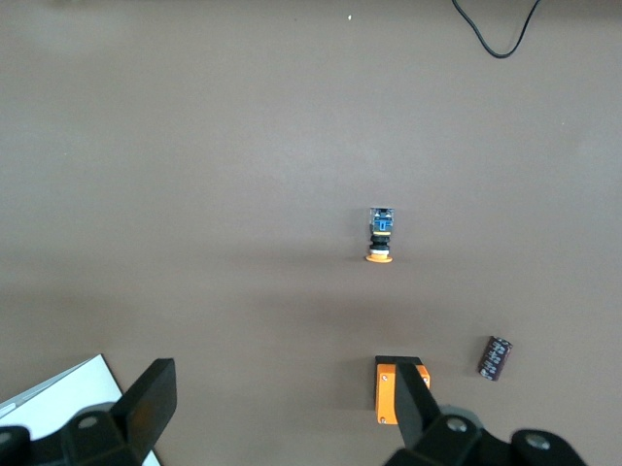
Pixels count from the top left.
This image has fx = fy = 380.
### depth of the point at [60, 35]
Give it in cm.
about 57.4 cm

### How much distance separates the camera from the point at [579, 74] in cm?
about 54.1 cm

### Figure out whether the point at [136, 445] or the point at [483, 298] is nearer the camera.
the point at [136, 445]

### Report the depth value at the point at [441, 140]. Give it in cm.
about 56.1 cm

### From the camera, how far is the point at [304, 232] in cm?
about 58.6 cm

